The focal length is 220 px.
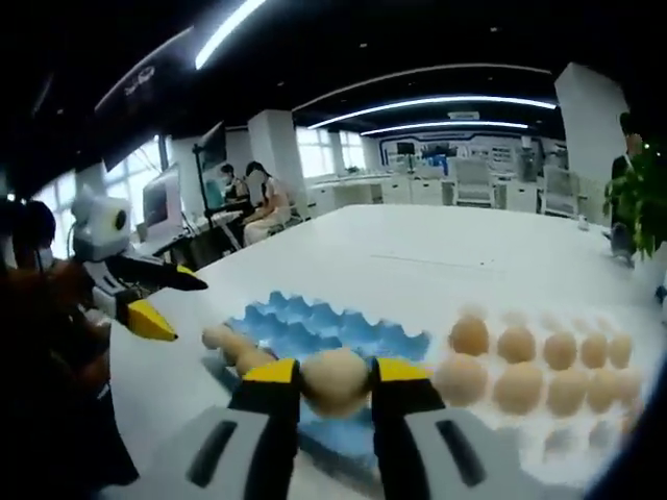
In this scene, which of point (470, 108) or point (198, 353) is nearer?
point (198, 353)

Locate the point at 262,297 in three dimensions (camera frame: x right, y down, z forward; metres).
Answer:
(-0.134, 0.072, 0.376)

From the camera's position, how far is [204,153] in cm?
145.6

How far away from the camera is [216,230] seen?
1.873 m

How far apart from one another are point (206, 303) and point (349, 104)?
17.209 ft

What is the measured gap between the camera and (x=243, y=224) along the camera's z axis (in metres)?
2.130

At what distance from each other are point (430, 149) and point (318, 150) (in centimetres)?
299.0

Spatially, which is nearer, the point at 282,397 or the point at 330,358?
the point at 282,397

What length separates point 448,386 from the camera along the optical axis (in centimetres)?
12.5

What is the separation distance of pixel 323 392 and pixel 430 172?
2744 millimetres

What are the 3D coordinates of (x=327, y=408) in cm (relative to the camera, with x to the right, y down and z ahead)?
(-0.4, 7.5, 8.9)

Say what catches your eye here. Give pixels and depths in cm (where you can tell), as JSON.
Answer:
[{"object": "white tray", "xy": [584, 443]}, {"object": "blue egg tray", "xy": [313, 335], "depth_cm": 22.1}]

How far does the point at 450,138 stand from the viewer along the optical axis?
528.5 cm

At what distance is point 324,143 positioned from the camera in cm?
558.0

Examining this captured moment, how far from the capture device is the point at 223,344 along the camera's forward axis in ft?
0.632

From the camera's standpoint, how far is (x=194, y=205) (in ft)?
11.676

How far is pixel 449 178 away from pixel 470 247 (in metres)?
2.131

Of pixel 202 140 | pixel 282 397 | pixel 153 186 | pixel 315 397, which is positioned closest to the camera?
pixel 282 397
